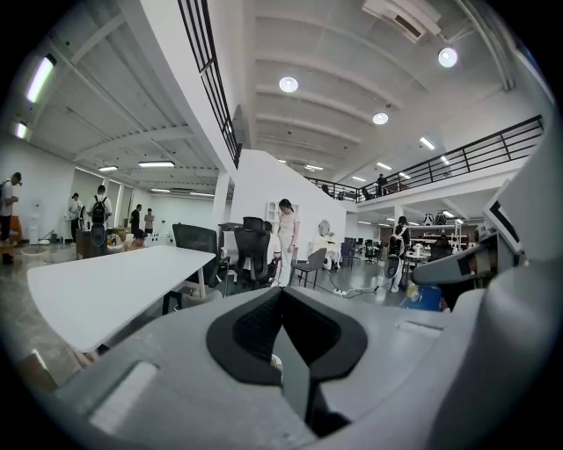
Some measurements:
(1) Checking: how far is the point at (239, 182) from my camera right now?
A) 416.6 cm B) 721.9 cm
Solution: A
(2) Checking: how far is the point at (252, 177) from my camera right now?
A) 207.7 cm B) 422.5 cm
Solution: B
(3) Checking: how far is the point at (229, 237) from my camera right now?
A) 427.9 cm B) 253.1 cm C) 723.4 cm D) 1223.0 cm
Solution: B
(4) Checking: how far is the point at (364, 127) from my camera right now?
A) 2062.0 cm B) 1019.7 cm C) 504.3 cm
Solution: C
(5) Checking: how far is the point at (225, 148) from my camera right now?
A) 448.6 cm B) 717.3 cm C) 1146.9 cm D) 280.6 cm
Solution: D
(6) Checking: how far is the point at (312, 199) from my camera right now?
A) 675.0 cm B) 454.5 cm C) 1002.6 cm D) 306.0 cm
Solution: B
